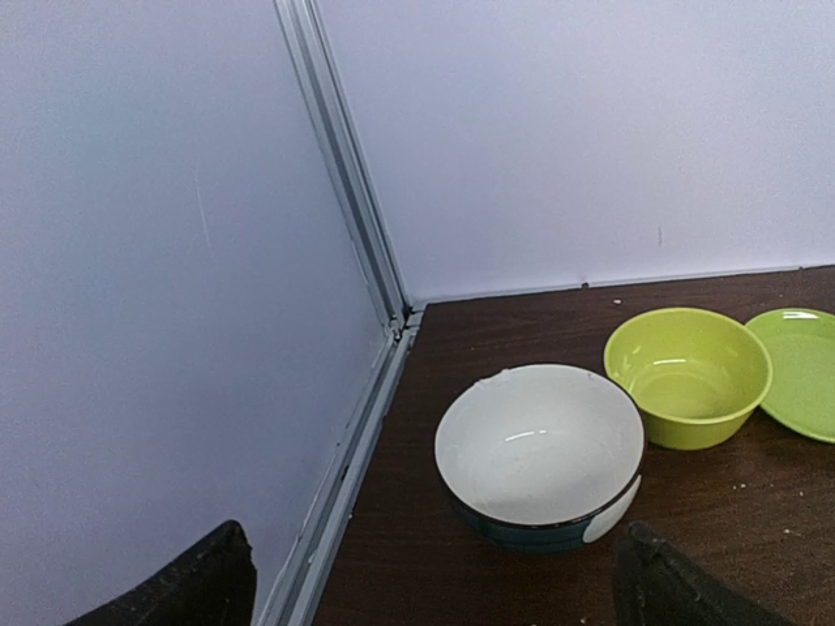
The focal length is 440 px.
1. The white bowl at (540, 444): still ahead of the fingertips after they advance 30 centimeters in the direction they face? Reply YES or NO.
NO
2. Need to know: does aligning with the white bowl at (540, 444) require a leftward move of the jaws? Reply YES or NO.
NO
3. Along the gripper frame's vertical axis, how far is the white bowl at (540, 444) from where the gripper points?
8.9 centimeters down
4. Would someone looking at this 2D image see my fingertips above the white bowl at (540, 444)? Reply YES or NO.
NO
